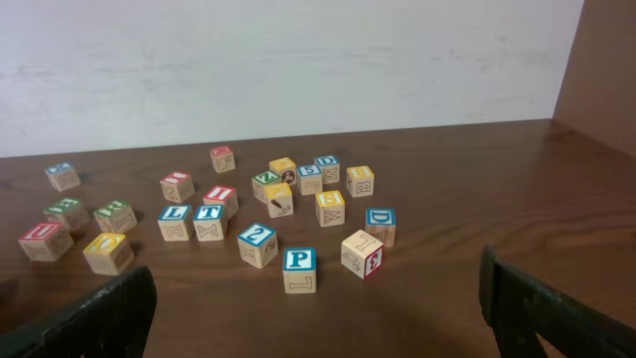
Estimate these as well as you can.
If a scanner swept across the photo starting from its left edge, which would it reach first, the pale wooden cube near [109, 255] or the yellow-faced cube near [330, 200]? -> The pale wooden cube.
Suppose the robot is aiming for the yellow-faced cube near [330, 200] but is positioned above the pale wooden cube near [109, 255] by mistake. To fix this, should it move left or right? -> Right.
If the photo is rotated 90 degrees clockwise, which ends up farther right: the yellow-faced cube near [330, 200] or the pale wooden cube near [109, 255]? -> The yellow-faced cube.
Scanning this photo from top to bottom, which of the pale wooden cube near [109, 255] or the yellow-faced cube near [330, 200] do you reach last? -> The pale wooden cube.
